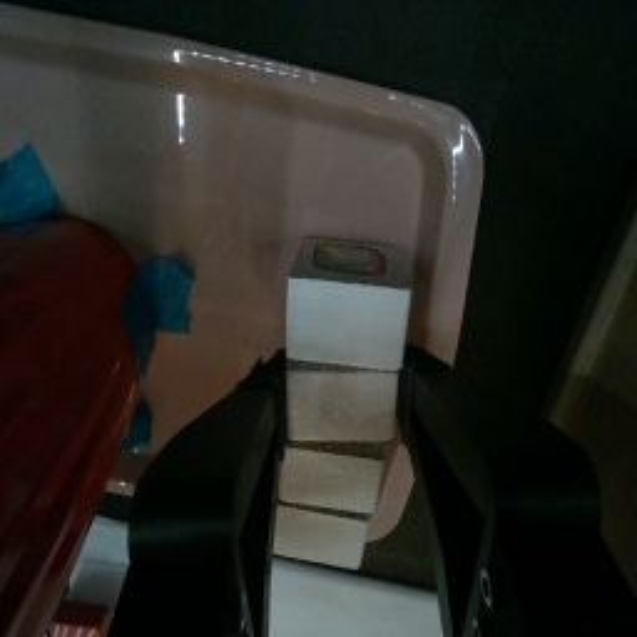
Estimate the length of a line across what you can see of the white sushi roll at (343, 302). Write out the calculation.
True size ≈ 3.7 cm
Opposite edges: (286, 296), (410, 310)
Size in the image = sqrt((410 - 286)^2 + (310 - 296)^2) = 125 px
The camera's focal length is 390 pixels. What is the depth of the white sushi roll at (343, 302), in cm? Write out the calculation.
Depth = focal length * true size / size in the image = 390 * 3.7 / 125 = 11.5 cm
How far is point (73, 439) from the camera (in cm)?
10.1
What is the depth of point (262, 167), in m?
0.14
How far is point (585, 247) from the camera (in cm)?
14.2
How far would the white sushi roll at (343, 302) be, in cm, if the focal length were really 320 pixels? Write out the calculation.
Depth = focal length * true size / size in the image = 320 * 3.7 / 125 = 9.5 cm
